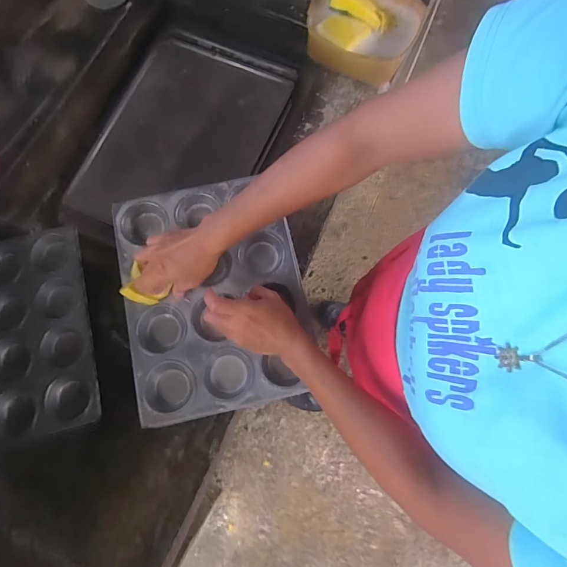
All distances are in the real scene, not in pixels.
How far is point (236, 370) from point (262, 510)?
3.061 feet

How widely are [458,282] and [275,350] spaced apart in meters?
0.28

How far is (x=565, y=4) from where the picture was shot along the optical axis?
20.1cm

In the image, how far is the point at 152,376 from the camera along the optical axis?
1.632 ft

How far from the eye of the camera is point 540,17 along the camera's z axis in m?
0.21

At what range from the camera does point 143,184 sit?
0.76m

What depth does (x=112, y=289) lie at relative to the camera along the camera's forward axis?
0.63m

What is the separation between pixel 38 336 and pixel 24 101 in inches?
18.86

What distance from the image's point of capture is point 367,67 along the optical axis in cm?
68.5

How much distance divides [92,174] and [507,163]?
30.15 inches

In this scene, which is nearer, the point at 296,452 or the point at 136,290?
the point at 136,290

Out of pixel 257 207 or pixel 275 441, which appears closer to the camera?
pixel 257 207

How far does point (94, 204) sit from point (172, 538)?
23.86 inches

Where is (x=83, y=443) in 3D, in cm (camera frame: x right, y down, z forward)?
(-29.9, 23.9, 55.7)

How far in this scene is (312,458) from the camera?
4.130 feet

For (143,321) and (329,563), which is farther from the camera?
(329,563)

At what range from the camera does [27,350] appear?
1.882 ft

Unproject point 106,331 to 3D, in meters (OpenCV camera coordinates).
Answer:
(-0.285, 0.077, 0.599)

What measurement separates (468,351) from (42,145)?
822 millimetres

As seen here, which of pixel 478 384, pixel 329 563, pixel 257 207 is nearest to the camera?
pixel 478 384

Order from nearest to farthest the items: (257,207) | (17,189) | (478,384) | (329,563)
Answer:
(478,384), (257,207), (17,189), (329,563)

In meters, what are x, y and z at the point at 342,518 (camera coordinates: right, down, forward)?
(0.190, 0.761, 1.223)

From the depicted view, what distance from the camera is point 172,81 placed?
0.83m
